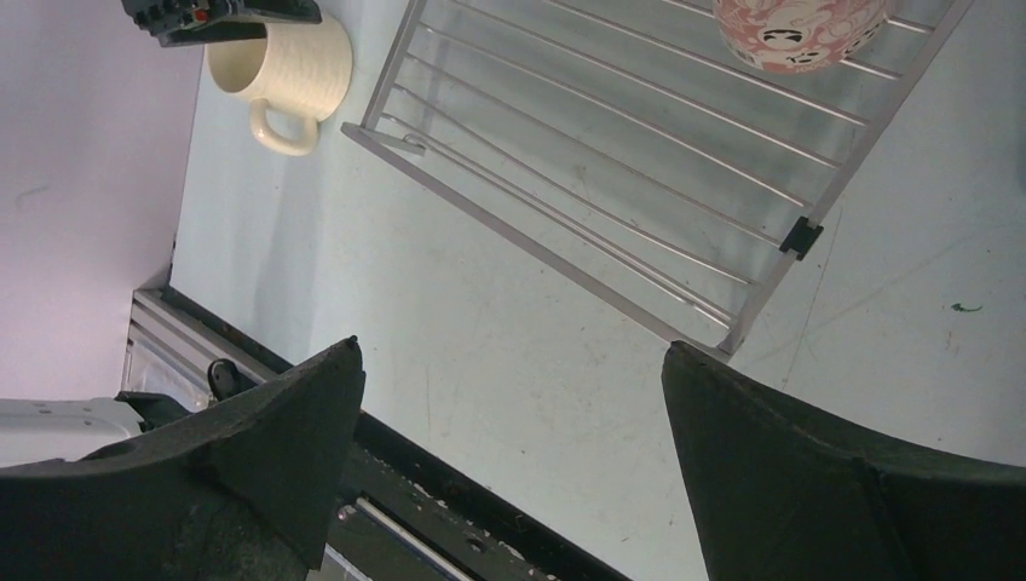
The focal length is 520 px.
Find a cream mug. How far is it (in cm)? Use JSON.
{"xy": [287, 72], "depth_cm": 43.3}
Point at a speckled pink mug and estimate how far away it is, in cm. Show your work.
Location: (785, 35)
Edge pixels: (724, 36), (872, 36)
Span in pixels = 872 - 724 = 148 px
True span ≈ 6.7 cm
Depth = focal length * true span / span in pixels = 520 * 6.7 / 148 = 23.5 cm
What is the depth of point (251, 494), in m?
0.09
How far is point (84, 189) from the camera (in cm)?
61.0
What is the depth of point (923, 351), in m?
0.29
